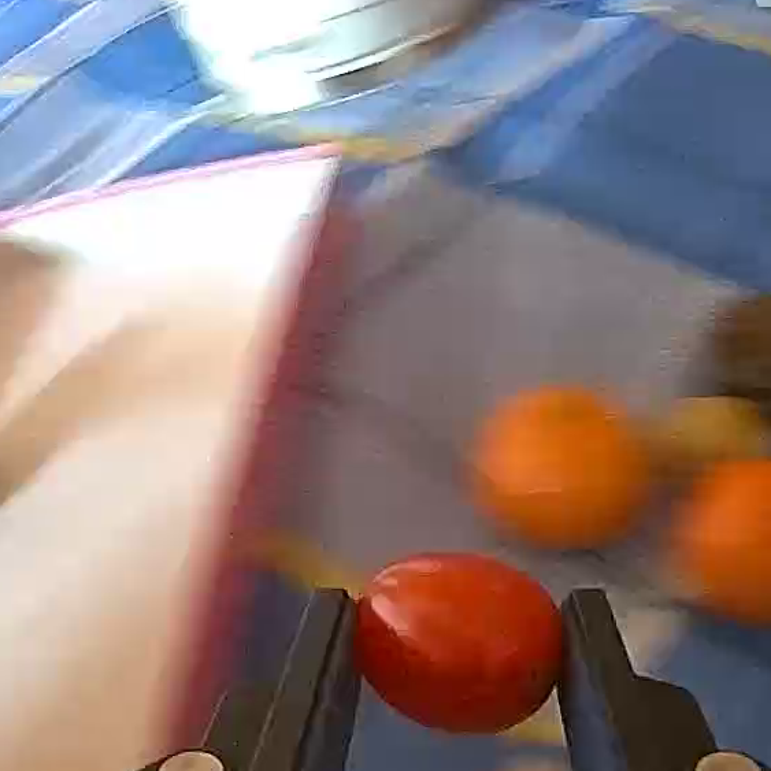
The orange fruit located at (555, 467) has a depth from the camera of 19 cm.
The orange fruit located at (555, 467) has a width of 4 cm.
